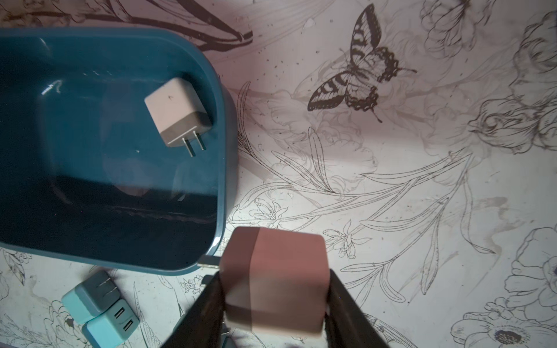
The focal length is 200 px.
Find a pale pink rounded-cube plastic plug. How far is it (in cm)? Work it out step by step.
Position in the image: (275, 273)
Edges: (219, 274), (328, 287)
Span in pixels = √((328 - 219)² + (287 - 274)²) = 110 px
Physical span ≈ 4.6 cm
Distance = focal length × physical span / span in pixels = 200 × 4.6 / 110 = 8.4 cm
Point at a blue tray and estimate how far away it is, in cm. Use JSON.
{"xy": [109, 198], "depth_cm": 22.8}
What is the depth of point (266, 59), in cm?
18.4
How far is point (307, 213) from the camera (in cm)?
20.1
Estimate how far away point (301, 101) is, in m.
0.186
